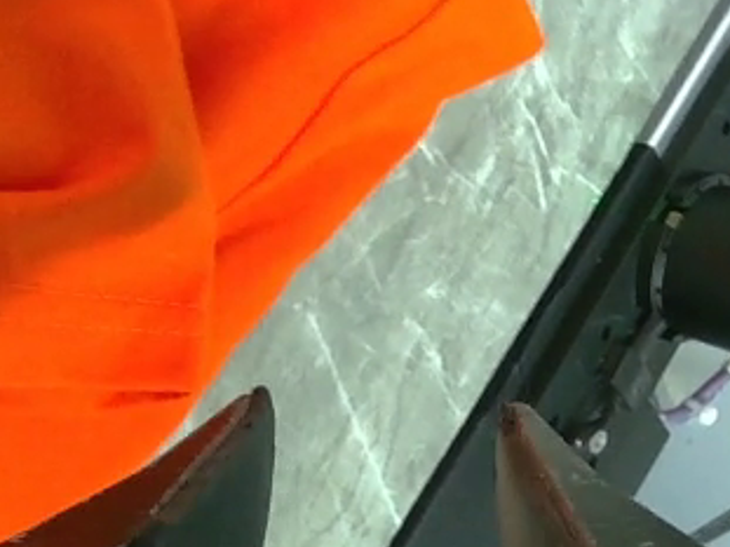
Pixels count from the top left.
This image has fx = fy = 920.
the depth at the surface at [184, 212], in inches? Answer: roughly 7.4 in
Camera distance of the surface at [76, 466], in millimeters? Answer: roughly 209 mm
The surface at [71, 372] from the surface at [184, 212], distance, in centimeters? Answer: roughly 3.8 cm
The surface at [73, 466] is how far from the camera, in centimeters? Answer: roughly 20.9 cm
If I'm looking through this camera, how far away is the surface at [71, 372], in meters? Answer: roughly 0.182 m
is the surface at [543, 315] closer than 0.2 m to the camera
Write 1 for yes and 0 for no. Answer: 0
